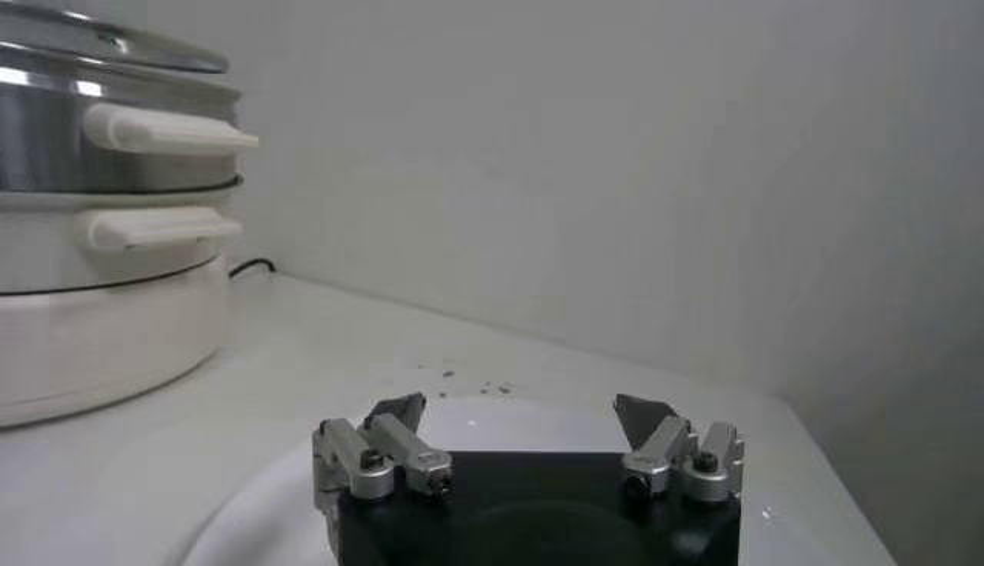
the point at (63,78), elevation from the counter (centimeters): 21.2
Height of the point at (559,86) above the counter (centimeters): 28.2
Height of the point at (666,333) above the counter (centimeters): 4.1
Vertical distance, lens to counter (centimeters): 21.7
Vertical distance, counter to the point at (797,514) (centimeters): 0.0
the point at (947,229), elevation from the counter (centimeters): 20.5
